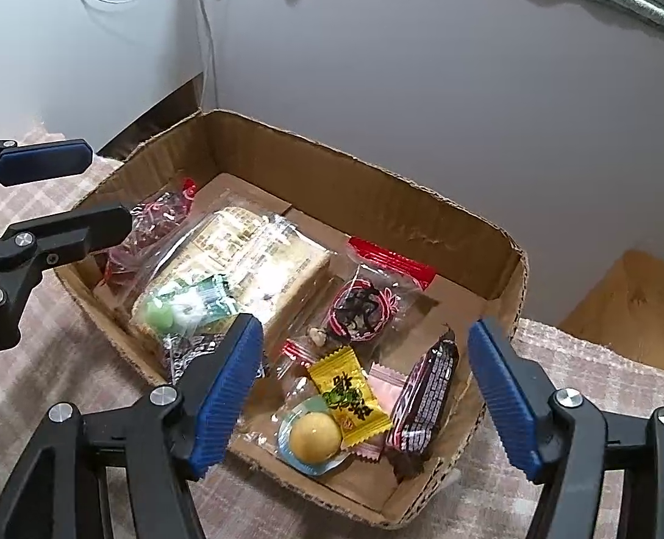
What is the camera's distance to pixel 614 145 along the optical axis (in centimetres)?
45.7

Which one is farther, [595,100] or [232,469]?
[595,100]

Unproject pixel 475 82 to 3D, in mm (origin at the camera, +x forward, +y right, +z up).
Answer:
(498, 220, 287)

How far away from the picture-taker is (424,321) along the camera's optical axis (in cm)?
23.0

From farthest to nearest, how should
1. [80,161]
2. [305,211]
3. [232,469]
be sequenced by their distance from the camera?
[305,211] → [232,469] → [80,161]

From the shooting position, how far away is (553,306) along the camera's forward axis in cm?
79.5

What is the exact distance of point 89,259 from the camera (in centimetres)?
23.1

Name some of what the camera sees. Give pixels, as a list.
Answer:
- large clear packet (244,255)

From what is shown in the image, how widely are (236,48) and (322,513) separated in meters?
0.75

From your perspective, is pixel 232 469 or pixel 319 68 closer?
pixel 232 469

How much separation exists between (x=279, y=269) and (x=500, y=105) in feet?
1.60

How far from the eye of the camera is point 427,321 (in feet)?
0.76

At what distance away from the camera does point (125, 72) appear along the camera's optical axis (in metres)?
0.53

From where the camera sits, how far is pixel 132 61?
0.53 m

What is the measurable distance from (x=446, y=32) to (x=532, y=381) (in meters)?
0.55

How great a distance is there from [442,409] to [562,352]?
0.12m

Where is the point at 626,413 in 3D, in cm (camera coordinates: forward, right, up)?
(18.7, 19.9, -10.8)

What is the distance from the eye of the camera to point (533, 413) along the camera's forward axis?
0.231 ft
